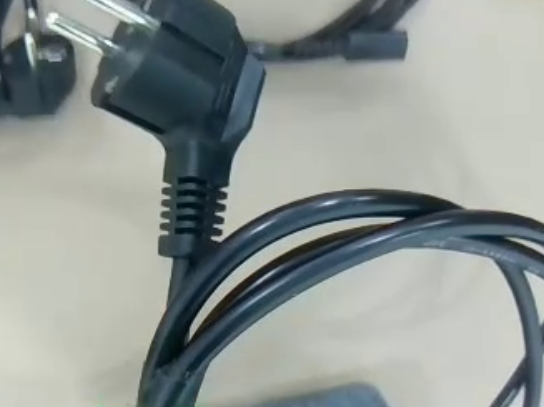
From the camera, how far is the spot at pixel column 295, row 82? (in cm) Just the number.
31.2

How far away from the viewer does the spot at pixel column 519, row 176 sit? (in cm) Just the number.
34.1

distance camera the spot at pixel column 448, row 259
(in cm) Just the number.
34.8

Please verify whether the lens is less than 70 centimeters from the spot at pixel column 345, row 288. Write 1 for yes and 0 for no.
1

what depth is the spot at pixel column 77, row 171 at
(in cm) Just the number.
30.9

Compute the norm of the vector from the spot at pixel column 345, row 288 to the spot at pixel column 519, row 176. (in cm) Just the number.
12.5

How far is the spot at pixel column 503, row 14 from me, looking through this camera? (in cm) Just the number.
31.7

